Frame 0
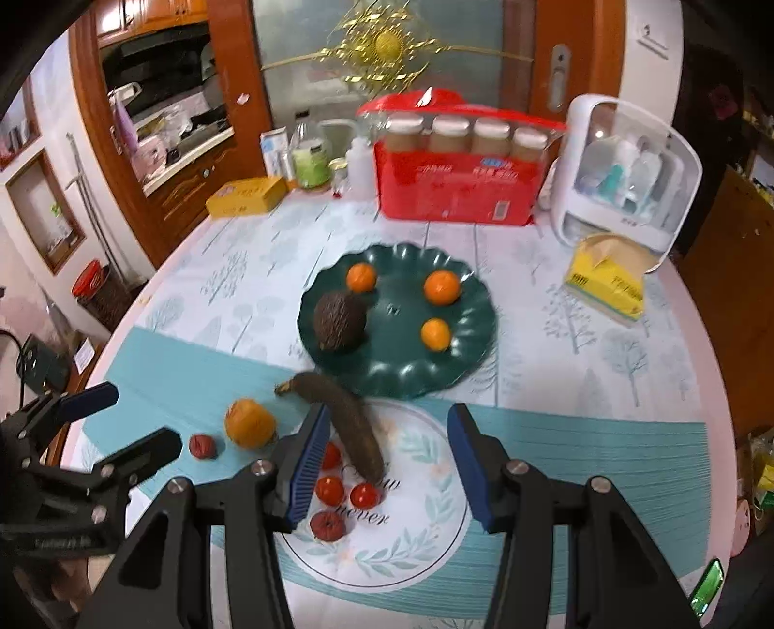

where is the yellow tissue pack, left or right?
right

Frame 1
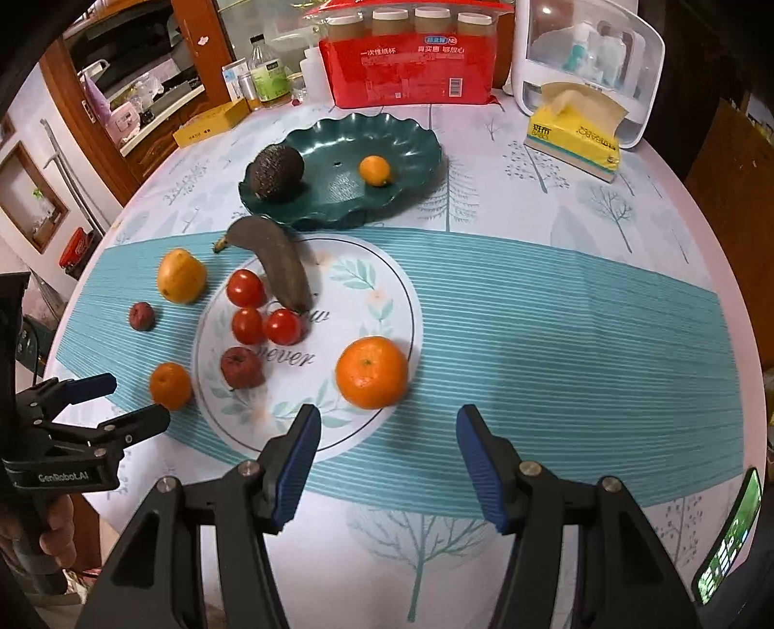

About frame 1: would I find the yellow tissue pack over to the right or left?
right

